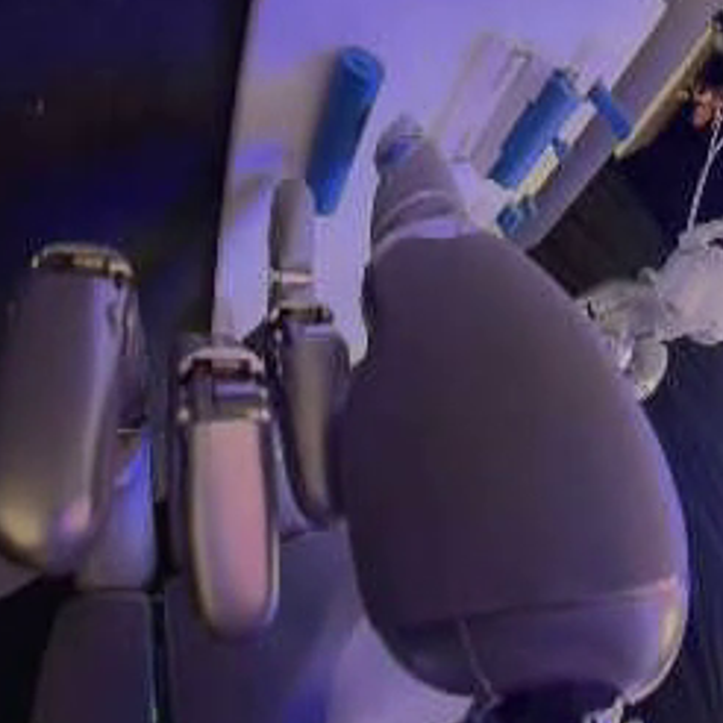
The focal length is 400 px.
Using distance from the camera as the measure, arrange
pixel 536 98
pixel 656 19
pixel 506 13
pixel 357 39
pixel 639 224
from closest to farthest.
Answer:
pixel 357 39 < pixel 506 13 < pixel 536 98 < pixel 656 19 < pixel 639 224

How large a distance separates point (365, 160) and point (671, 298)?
40.0 centimetres

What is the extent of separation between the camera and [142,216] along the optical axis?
10.7 cm

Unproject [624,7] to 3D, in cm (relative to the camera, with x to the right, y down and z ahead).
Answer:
(18.0, -18.5, 18.5)

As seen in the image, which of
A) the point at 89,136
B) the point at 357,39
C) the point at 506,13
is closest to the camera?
the point at 89,136

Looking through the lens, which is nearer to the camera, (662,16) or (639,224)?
(662,16)

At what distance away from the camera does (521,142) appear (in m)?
0.185

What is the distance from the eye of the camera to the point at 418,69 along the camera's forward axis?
0.132 meters

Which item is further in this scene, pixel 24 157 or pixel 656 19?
pixel 656 19

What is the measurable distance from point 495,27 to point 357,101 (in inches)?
3.36

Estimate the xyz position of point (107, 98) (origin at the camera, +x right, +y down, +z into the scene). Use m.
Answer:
(-0.062, -0.049, 0.074)

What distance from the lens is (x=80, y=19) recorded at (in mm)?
57

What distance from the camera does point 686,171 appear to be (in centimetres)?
180.4

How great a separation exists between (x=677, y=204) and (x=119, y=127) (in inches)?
107.50

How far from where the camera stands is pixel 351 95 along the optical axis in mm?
102

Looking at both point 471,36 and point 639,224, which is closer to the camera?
point 471,36

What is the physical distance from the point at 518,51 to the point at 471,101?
0.094ft

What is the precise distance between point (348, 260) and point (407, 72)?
10.0 cm

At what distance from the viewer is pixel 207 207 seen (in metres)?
0.123

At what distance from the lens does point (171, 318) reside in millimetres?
155

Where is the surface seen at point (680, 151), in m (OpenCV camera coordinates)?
(1.975, -0.967, 1.803)

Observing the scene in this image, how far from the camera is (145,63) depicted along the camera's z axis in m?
0.074
